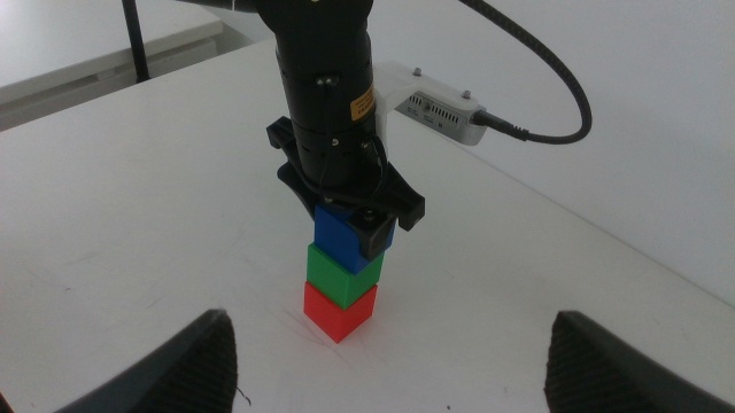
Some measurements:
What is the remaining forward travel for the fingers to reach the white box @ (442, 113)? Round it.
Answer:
0.27 m
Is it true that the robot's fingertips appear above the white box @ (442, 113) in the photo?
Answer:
No
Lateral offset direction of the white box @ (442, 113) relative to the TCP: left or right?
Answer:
Right
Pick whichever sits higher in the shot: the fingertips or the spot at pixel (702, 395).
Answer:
The fingertips
